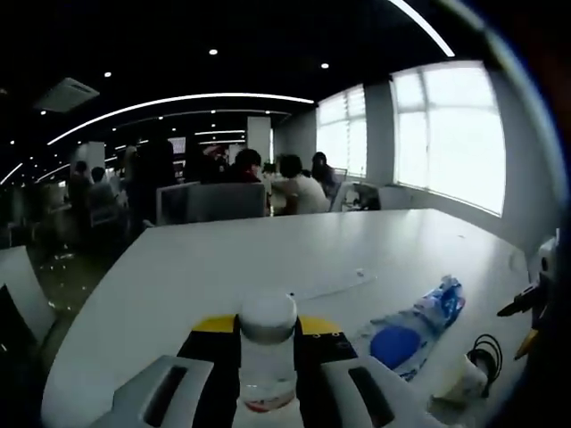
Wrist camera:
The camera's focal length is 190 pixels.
Q1. With the spot at pixel (246, 277) as zero, what's the depth of the spot at pixel (293, 146)? (Unit: cm)
A1. 514.4 cm

Q2. Quick one: depth of the spot at pixel (380, 268)? (Unit: cm)
A2. 46.2 cm

Q3. Distance of the spot at pixel (389, 286) from the lens? (Unit: cm)
A3. 38.1 cm

Q4. Please tell me the depth of the spot at pixel (376, 301) as seen from the camera. (Unit: cm)
A4. 34.0 cm

Q5. Give me the direct distance from the spot at pixel (399, 112) to the spot at pixel (246, 277). (Unit: cm)
A5. 321.1 cm

Q6. Where along the depth axis is the spot at pixel (399, 112), counting from the camera? (Unit: cm)
A6. 211.1 cm

Q7. Tell me the distance between the camera and the spot at pixel (326, 334). (Unit: cm)
A7. 8.0 cm

Q8. I'd like to know the distance between the spot at pixel (389, 286) and the spot at pixel (380, 268). (Unit: cm)
A8. 8.6 cm

